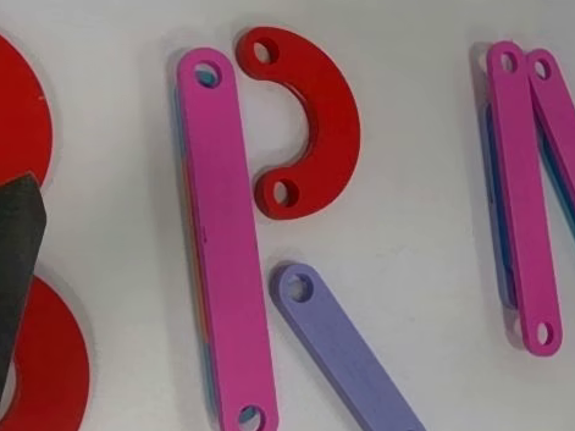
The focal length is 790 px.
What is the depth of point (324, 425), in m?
0.277
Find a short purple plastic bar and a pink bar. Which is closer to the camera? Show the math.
Short purple plastic bar: pixel (556, 105), depth: about 34.3 cm
Pink bar: pixel (208, 103), depth: about 25.9 cm
Compare the depths: 25.9 < 34.3
Closer to the camera: pink bar
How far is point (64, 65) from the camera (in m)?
0.249
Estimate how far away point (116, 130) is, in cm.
25.4
